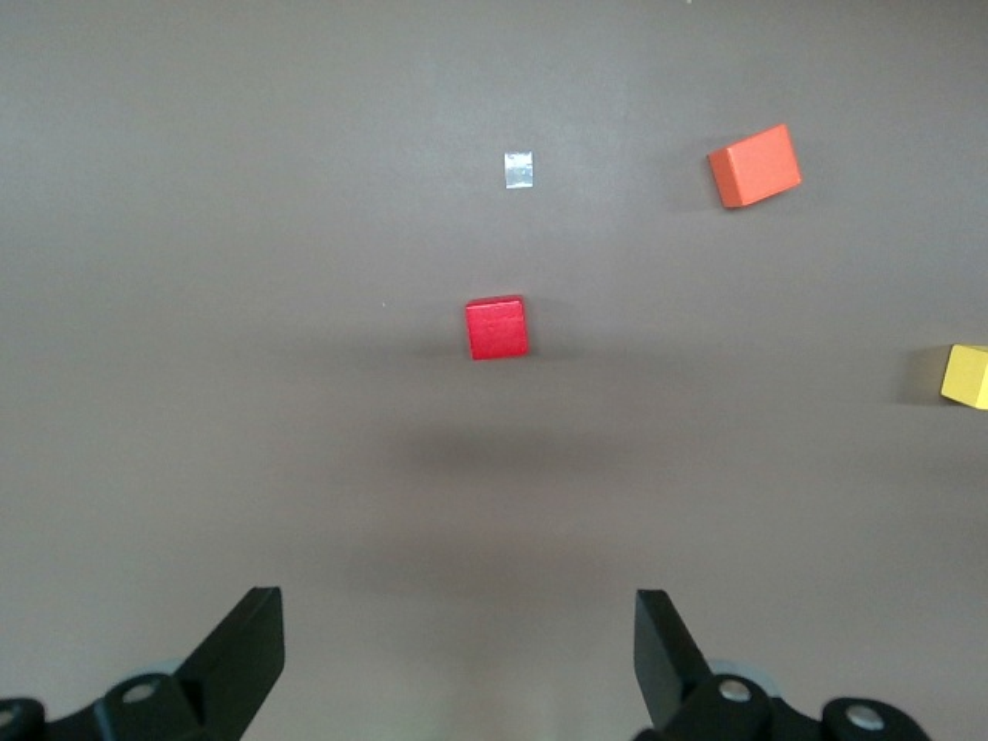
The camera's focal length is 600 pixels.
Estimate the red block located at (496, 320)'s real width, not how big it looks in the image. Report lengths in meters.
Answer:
0.049m.
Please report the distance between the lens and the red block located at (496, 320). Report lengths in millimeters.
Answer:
514mm.
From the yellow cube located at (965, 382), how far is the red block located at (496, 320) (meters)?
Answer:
0.424m.
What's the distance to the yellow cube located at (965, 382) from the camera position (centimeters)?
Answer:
53.1cm.
